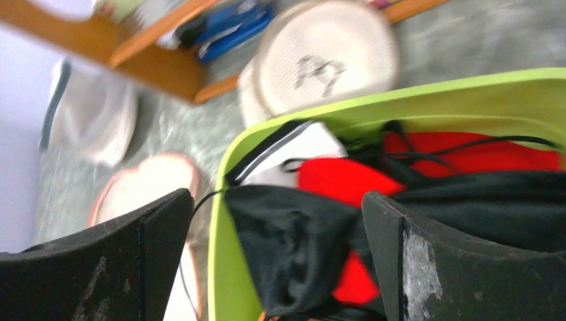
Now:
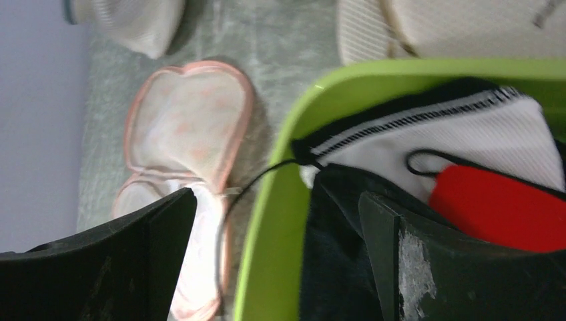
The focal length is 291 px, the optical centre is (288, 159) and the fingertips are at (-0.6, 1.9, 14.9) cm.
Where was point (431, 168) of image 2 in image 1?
[294, 167]
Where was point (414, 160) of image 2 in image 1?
[286, 166]
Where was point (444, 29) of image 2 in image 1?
[291, 104]
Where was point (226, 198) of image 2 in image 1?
[188, 246]
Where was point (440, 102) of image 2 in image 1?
[287, 134]
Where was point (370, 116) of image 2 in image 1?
[261, 150]
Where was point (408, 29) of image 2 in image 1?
[274, 108]
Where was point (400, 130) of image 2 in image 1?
[275, 153]
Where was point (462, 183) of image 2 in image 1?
[313, 170]
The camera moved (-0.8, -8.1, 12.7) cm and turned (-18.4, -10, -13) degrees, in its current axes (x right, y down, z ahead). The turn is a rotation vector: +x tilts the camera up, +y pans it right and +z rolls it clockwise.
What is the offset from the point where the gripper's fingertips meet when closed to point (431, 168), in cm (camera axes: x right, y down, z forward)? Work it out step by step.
Same point in image 1: (294, 167)
Lens distortion: small
Without the rotation = (294, 167) rotated by (18.4, 10, 13) degrees = (356, 78)
Parallax in y = 78 - 168 = -90 px
Pixels from centre = 78 - 159 = -81 px
Depth = (focal length × move down - pixels from centre × move ahead) / parallax = (291 × (-8.1) - (-81) × 12.7) / (-90) = (-2357.1 - (-1028.7)) / (-90) = -1328.4 / (-90) = 14.8 cm
Right of the camera = (x - centre x) × depth / focal length = (431 - 288) × 14.8 / 291 = 7.3 cm
Down from the camera = (y - centre y) × depth / focal length = (168 - 159) × 14.8 / 291 = 0.5 cm
Offset = (right, down, depth) - fingertips = (7.3, 0.5, 14.8) - (-0.6, 1.9, 14.9) = (7.9, -1.4, -0.1) cm
Between the fingers? no
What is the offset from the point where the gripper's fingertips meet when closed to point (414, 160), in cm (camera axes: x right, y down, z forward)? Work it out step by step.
Same point in image 1: (286, 166)
Lens distortion: small
Without the rotation = (286, 166) rotated by (18.4, 10, 13) degrees = (348, 75)
Parallax in y = 75 - 160 = -85 px
Pixels from centre = 75 - 159 = -84 px
Depth = (focal length × move down - pixels from centre × move ahead) / parallax = (291 × (-8.1) - (-84) × 12.7) / (-85) = (-2357.1 - (-1066.8)) / (-85) = -1290.3 / (-85) = 15.2 cm
Right of the camera = (x - centre x) × depth / focal length = (414 - 288) × 15.2 / 291 = 6.6 cm
Down from the camera = (y - centre y) × depth / focal length = (160 - 159) × 15.2 / 291 = 0.1 cm
Offset = (right, down, depth) - fingertips = (6.6, 0.1, 15.2) - (-0.6, 1.9, 14.9) = (7.2, -1.8, 0.3) cm
Between the fingers? no
